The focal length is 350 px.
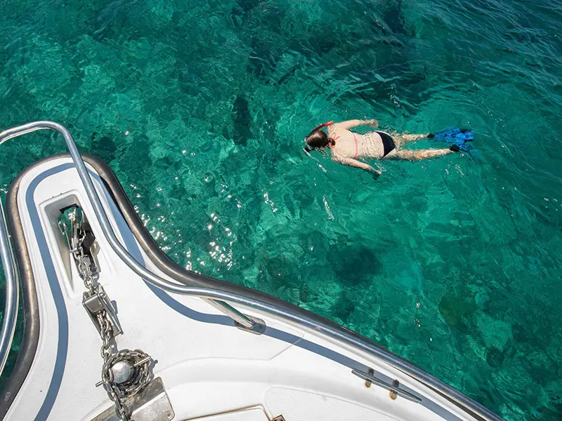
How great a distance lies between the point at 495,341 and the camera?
5.14 meters

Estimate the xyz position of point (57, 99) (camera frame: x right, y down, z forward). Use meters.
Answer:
(-4.36, -2.16, 6.75)

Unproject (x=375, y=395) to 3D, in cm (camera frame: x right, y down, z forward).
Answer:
(84, 165, 320)

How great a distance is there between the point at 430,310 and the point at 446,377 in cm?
90

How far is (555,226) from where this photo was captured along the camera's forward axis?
20.5 feet

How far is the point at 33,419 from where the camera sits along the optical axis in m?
2.84

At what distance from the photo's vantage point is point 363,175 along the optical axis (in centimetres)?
651

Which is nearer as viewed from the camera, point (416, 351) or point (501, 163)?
point (416, 351)

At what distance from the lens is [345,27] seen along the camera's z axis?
8.89 meters

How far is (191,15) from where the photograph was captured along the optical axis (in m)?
8.57

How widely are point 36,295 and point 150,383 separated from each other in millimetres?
1488

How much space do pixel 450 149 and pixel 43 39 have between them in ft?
28.6

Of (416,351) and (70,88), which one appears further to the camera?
(70,88)

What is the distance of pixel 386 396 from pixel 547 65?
929 centimetres

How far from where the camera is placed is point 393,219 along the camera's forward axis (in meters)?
6.16

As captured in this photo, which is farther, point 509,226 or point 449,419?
point 509,226

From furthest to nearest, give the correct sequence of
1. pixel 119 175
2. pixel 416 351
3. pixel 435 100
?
1. pixel 435 100
2. pixel 119 175
3. pixel 416 351

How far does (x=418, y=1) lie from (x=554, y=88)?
4.23 meters

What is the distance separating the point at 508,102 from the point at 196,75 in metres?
6.66

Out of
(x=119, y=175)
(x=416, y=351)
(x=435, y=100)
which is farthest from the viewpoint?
(x=435, y=100)

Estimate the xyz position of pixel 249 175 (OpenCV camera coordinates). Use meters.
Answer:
(-0.58, -0.64, 6.38)

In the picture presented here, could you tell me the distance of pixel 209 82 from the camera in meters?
7.39

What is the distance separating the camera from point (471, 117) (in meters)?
7.40
